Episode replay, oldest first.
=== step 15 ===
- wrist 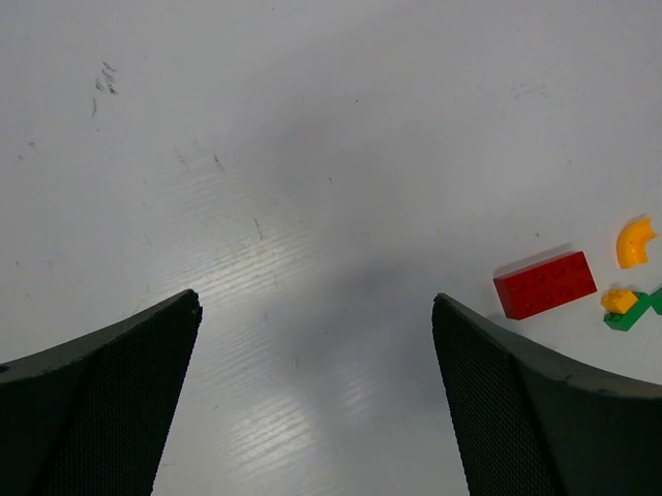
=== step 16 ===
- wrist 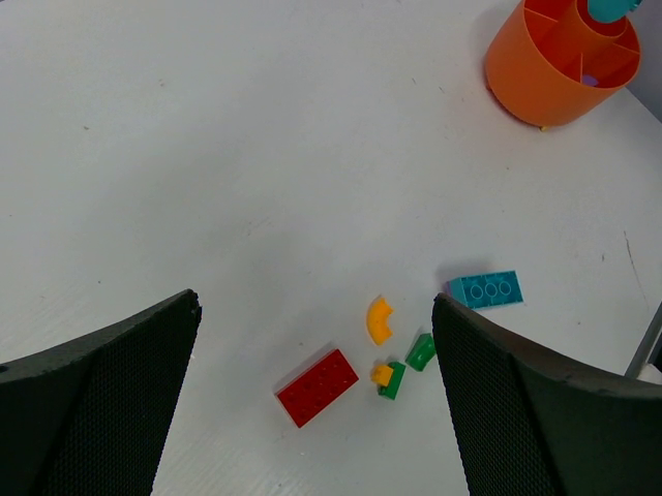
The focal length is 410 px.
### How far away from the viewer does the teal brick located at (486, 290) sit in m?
Approximately 0.380 m.

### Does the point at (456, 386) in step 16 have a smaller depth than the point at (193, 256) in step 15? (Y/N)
Y.

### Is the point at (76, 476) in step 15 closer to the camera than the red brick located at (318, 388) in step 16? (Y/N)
Y.

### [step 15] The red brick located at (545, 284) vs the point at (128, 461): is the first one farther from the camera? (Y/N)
Y.

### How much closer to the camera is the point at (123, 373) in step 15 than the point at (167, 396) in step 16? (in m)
0.025 m.

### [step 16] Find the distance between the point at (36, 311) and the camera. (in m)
Approximately 0.307 m.

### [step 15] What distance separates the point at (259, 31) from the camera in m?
Approximately 0.309 m.

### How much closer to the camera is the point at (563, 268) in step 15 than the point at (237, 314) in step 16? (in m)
0.057 m.

